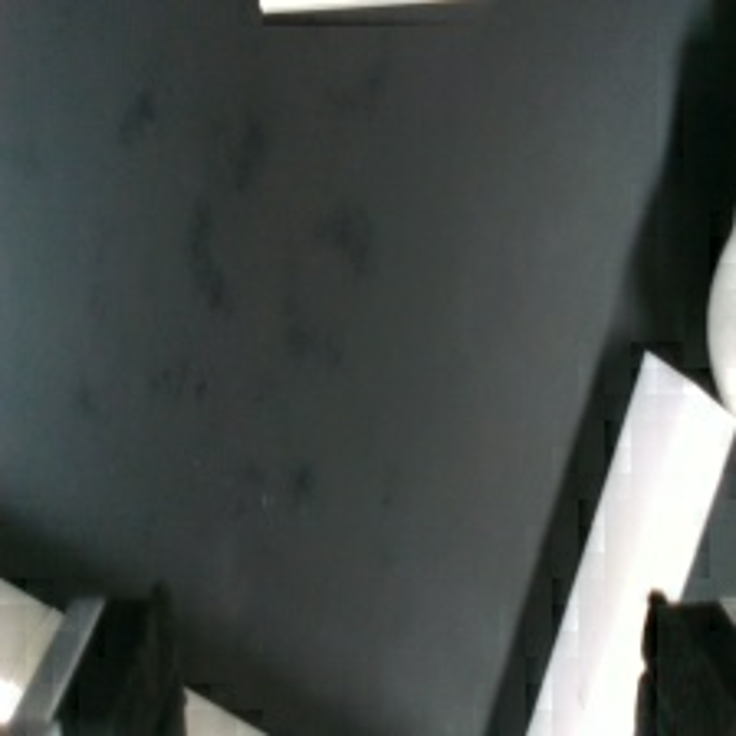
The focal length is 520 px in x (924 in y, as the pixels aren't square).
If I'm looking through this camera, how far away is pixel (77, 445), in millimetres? 201 millimetres
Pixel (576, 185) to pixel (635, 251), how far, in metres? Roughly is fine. 0.03 metres
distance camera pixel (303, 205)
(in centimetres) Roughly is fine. 20 centimetres
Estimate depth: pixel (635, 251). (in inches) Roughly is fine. 8 inches
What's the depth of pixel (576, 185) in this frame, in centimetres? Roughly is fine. 21 centimetres
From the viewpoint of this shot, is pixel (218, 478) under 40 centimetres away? yes
